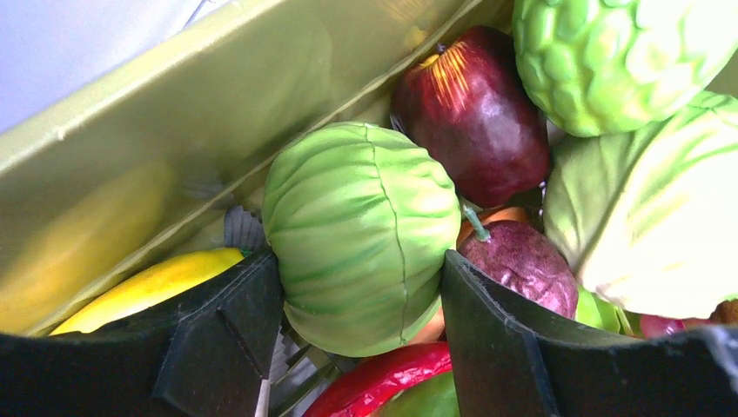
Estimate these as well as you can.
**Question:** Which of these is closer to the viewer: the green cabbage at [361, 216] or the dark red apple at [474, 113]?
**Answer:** The green cabbage.

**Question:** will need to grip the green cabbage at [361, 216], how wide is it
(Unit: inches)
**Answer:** Approximately 2.6 inches.

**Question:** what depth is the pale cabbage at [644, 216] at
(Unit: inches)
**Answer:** Approximately 5.5 inches.

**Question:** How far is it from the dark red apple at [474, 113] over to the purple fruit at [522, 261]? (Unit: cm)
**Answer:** Approximately 6.5 centimetres.

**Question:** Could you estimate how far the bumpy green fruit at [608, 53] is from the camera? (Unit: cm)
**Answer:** Approximately 11.4 centimetres.

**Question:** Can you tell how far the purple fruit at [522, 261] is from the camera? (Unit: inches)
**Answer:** Approximately 6.2 inches.

